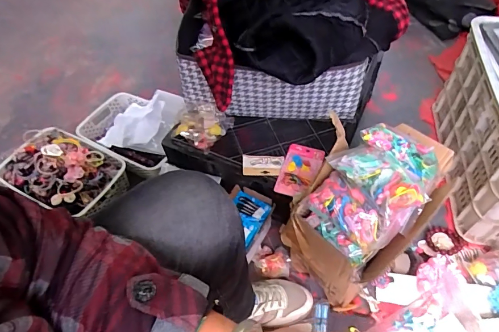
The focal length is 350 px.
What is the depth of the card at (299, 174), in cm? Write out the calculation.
Edge pixels: (309, 147), (290, 196)
True size ≈ 11.3 cm
Size in the image = √((309 - 290)² + (196 - 147)²) = 53 px
Depth = focal length · true size / size in the image = 350 · 11.3 / 53 = 74.6 cm
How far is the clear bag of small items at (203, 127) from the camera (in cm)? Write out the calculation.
Edge pixels: (182, 111), (224, 135)
True size ≈ 11.1 cm
Size in the image = √((224 - 182)² + (135 - 111)²) = 48 px
Depth = focal length · true size / size in the image = 350 · 11.1 / 48 = 80.9 cm
